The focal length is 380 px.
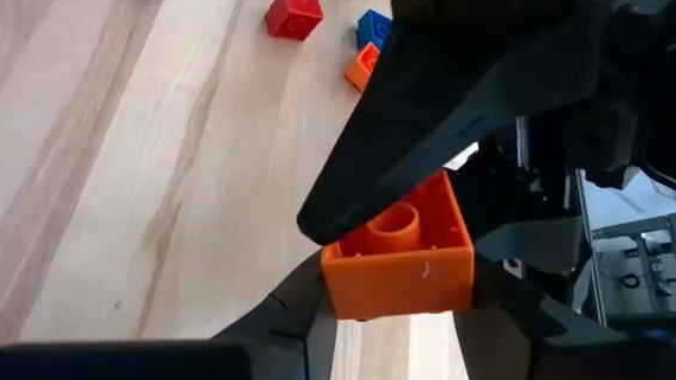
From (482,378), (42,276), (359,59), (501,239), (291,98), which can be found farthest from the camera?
(359,59)

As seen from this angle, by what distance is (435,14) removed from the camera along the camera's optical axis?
106mm

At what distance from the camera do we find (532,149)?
136mm

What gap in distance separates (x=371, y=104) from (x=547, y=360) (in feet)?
0.233

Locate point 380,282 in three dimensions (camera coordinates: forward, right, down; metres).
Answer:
(0.081, 0.009, 0.020)

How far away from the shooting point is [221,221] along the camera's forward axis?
0.772 feet

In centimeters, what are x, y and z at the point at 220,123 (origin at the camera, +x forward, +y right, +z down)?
(25.3, -7.6, -4.3)

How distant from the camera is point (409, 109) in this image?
0.095m

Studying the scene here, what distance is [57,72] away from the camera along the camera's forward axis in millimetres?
207

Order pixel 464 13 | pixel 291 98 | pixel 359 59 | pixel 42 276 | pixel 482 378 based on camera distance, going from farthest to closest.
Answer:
pixel 359 59, pixel 291 98, pixel 42 276, pixel 464 13, pixel 482 378

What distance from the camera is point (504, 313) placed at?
0.067 m

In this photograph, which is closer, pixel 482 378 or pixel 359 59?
pixel 482 378

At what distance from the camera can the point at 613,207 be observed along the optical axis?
2.575 metres

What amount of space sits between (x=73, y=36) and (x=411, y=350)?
300mm

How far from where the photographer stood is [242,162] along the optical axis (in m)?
0.254

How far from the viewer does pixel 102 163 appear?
207 mm

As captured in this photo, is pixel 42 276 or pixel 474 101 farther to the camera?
pixel 42 276

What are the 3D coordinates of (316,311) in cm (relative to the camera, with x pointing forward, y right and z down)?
(6.9, -0.4, 2.2)

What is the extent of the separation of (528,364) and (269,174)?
221mm

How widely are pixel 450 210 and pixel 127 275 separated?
17.7 centimetres

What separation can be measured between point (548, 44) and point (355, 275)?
68 millimetres
